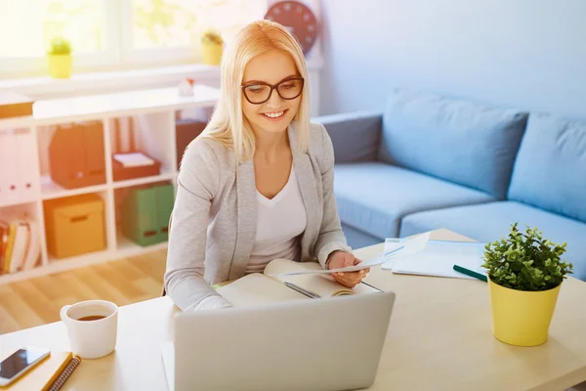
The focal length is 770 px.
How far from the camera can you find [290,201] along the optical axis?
6.28 ft

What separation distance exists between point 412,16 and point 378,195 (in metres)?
1.15

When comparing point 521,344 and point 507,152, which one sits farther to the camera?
point 507,152

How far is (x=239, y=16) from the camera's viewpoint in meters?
4.56

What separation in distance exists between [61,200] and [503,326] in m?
2.63

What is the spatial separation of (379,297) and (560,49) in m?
2.48

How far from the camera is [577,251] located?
8.81 ft

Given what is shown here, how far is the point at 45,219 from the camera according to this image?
3.63 metres

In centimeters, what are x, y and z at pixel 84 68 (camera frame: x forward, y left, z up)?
(404, 109, 66)

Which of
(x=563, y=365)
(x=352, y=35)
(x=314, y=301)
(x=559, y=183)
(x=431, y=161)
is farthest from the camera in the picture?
(x=352, y=35)

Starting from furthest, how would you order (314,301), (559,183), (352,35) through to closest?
(352,35) → (559,183) → (314,301)

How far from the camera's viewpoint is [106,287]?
132 inches

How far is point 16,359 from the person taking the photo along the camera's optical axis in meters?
1.35

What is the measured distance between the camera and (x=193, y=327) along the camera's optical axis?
3.82 ft

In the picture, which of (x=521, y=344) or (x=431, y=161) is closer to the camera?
(x=521, y=344)

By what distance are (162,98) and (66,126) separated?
1.58ft

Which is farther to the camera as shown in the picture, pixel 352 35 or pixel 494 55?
pixel 352 35

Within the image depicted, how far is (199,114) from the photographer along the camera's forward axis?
432cm

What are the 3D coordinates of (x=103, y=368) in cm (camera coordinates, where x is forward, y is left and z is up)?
(138, 34, -31)

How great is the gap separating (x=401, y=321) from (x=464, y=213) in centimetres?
163

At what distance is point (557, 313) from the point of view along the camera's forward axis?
64.4 inches

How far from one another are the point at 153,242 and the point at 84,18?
1.25m

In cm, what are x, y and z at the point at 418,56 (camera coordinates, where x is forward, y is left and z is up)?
(402, -66, 73)
